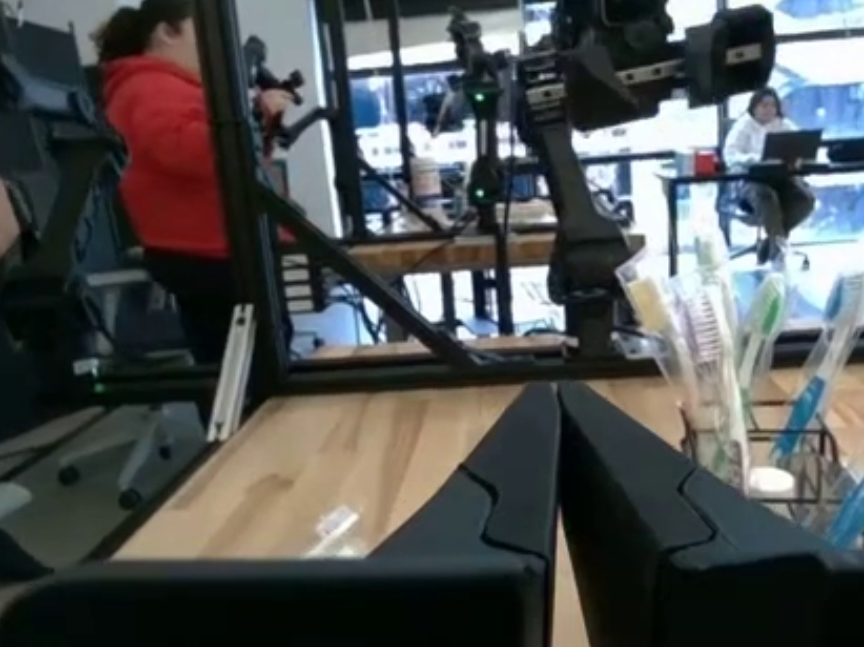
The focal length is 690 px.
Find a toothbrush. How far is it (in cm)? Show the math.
Position in the image: (848, 299)
Endpoints: (794, 452), (859, 272)
Size in pixels = sqrt((859 - 794)^2 + (452 - 272)^2) = 191 px
True size ≈ 9.8 cm
Distance from the camera = focal length * true size / size in pixels = 690 * 9.8 / 191 = 35.4 cm
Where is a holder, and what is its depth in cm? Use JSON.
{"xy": [820, 467], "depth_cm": 32.7}
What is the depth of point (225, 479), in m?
0.57
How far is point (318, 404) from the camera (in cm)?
72.7
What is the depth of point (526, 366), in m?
0.73
